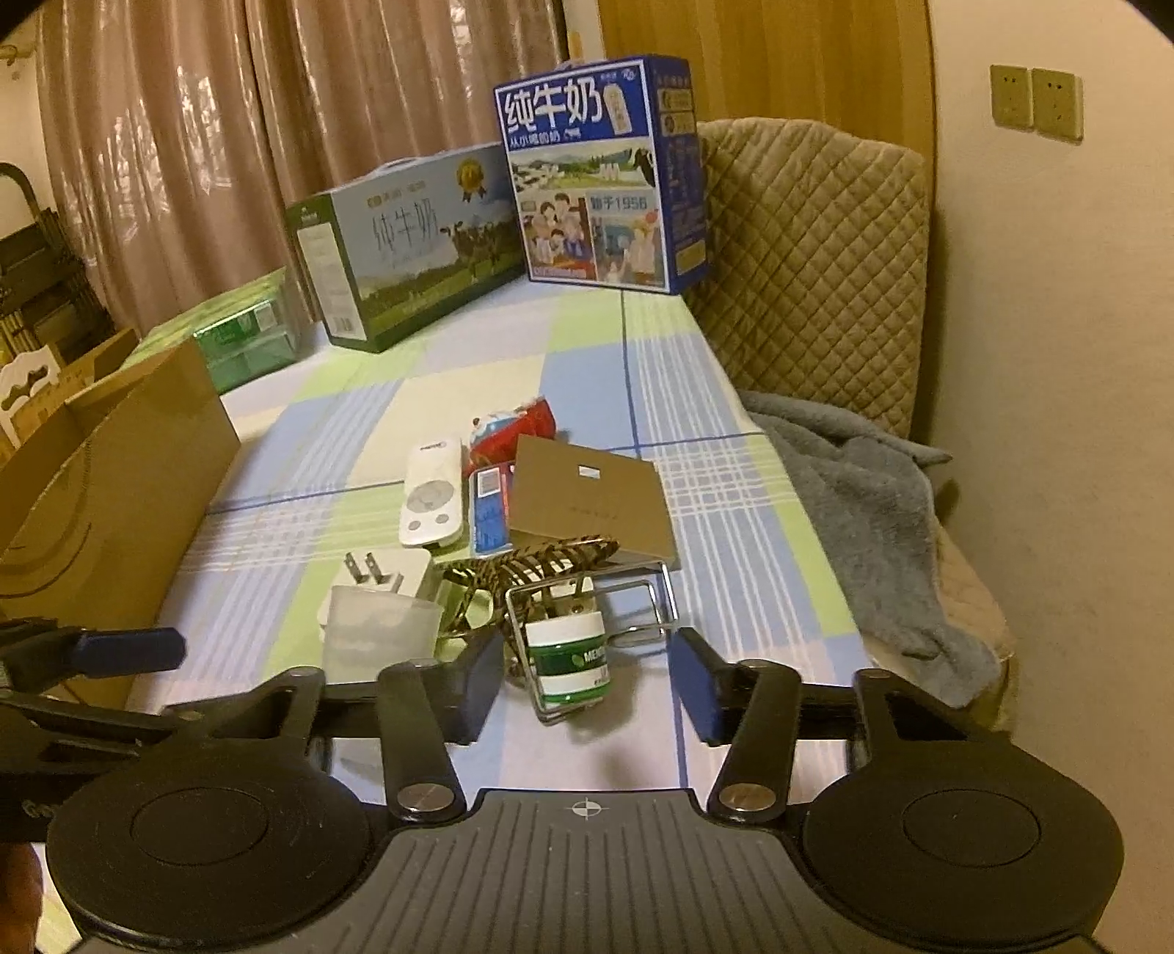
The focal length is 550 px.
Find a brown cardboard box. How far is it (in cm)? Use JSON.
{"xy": [569, 492], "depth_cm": 29.8}
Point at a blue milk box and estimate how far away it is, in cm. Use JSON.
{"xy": [601, 140], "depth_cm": 50.3}
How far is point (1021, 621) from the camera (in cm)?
60.9
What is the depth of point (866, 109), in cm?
55.5
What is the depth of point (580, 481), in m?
0.309
